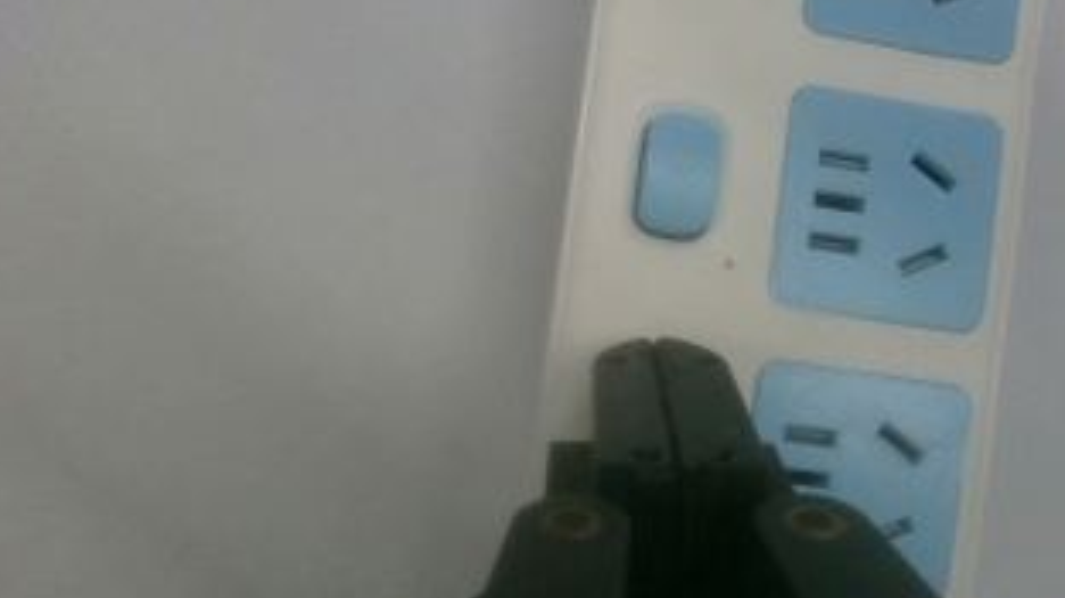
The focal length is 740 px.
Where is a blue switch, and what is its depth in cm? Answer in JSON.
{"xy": [674, 175], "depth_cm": 10.9}
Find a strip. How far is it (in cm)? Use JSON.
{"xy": [599, 199], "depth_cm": 11.0}
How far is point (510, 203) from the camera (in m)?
0.138
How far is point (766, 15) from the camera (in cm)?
11.2
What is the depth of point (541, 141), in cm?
13.8
